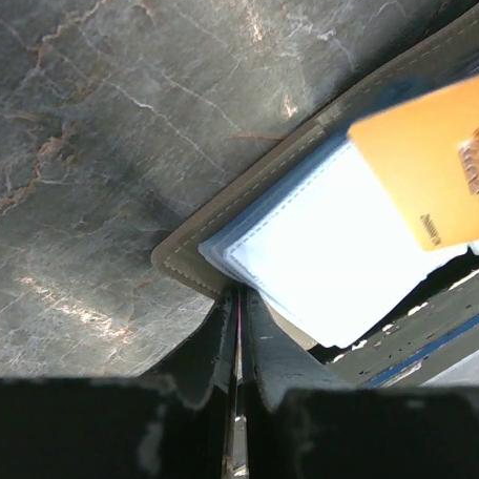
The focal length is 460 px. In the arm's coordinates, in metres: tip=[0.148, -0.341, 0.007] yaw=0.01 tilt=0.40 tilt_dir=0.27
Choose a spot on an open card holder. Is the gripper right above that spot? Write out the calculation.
Open card holder: at (187, 261)
Where the gripper would land: (234, 288)
Error right in the image ≈ -0.016 m
Error up in the image ≈ 0.022 m
Image right, in the arm's axes = (cos(yaw), sin(yaw)) = (cos(0.01), sin(0.01)) = (1.000, 0.010)
Image up, in the arm's axes = (-sin(yaw), cos(yaw)) = (-0.010, 1.000)
Move = error right × image right + error up × image up = -0.016 × (1.000, 0.010) + 0.022 × (-0.010, 1.000) = (-0.016, 0.022) m
Target = tip + move = (0.148, -0.341) + (-0.016, 0.022) = (0.132, -0.319) m
Length of the move = √((-0.016)² + 0.022²) = 0.027 m
Lined up (within 0.02 m)? 0.027 ≥ 0.02, so no
